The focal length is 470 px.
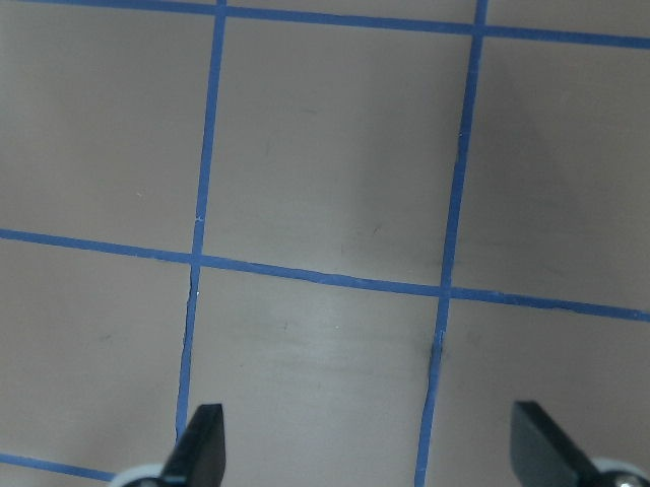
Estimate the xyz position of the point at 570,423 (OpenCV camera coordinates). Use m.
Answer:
(0.224, 0.169, 0.437)

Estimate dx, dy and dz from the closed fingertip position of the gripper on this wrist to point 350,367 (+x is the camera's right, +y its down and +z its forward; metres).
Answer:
(0.009, 0.062, 0.293)

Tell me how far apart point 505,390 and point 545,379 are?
38 millimetres

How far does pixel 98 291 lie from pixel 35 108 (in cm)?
19.5

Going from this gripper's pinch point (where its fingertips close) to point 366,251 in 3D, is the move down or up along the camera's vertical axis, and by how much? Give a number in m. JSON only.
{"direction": "up", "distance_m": 0.050}

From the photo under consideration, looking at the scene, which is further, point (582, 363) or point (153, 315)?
point (153, 315)

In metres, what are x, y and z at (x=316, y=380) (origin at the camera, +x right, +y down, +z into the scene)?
(-0.013, 0.135, 0.458)

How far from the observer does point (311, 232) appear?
0.449 metres

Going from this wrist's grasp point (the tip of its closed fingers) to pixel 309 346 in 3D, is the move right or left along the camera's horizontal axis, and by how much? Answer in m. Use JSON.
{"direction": "left", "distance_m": 0.032}

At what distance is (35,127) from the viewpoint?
47.1 centimetres

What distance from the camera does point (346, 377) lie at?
1.491ft

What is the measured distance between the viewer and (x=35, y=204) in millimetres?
476

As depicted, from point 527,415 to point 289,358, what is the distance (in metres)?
0.344

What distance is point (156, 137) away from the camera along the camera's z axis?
459 millimetres

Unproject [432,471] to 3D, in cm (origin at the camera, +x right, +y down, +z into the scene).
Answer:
(9.9, 22.1, 45.2)

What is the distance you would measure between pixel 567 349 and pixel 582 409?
0.058 metres

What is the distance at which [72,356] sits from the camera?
0.482 metres

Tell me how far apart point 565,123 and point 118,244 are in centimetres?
43.9

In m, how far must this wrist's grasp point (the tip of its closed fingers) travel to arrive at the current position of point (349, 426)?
0.320

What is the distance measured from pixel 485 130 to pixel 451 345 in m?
0.202

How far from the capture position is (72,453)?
19.23 inches

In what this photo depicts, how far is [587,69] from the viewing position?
1.364ft

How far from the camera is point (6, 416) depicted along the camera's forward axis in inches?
19.43
